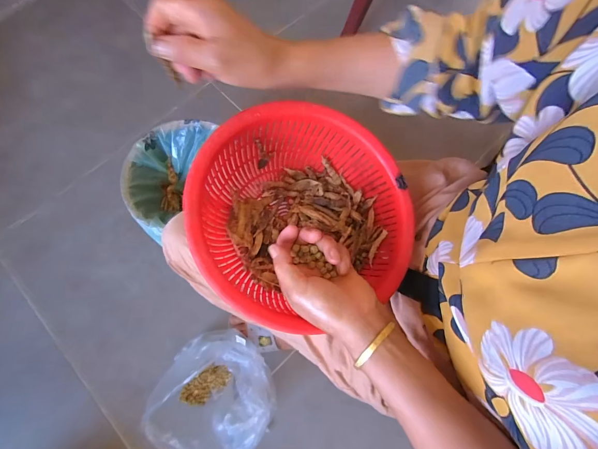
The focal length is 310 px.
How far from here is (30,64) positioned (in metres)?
0.983

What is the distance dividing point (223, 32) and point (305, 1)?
105.7 cm

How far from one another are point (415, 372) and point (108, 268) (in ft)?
2.679

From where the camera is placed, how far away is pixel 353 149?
39.8cm

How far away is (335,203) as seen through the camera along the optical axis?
1.351 feet

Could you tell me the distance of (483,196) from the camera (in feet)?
0.846

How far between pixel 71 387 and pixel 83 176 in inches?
24.17

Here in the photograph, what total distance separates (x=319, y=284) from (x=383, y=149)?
0.195m

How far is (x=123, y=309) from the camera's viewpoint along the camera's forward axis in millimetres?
776

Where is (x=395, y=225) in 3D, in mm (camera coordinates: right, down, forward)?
(121, 2, 383)

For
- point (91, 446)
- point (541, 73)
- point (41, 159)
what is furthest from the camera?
point (41, 159)

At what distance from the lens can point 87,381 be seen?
2.372 feet

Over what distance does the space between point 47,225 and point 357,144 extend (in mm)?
920

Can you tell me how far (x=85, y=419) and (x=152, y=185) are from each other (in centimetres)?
71.6

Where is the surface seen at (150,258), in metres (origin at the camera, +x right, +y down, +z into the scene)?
(-0.377, 0.088, 0.776)

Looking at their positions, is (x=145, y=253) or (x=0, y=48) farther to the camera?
(x=0, y=48)

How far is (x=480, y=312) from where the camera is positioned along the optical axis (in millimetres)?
218

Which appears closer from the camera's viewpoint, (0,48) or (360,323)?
(360,323)

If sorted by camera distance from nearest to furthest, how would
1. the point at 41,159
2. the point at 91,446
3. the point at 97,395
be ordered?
1. the point at 97,395
2. the point at 91,446
3. the point at 41,159

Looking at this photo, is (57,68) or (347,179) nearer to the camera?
(347,179)

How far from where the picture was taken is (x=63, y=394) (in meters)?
0.864

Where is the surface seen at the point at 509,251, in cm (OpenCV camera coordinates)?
(14.2, 1.8, 20.5)

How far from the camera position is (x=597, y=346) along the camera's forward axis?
0.493 ft
